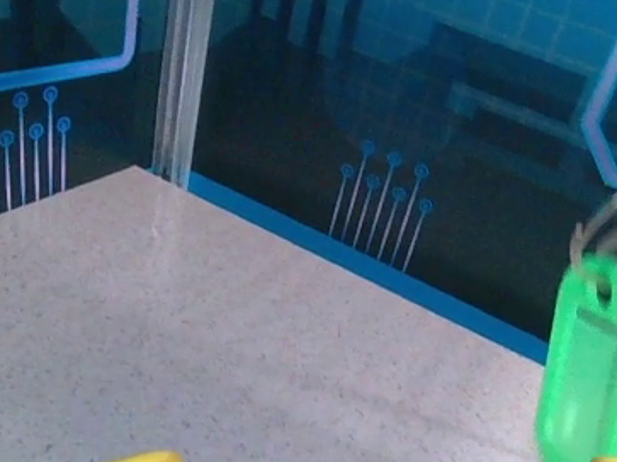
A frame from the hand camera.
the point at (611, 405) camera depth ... 11.2 cm
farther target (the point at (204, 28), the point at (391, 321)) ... the point at (204, 28)
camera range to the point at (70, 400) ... 54.5 cm
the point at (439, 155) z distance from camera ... 75.8 cm
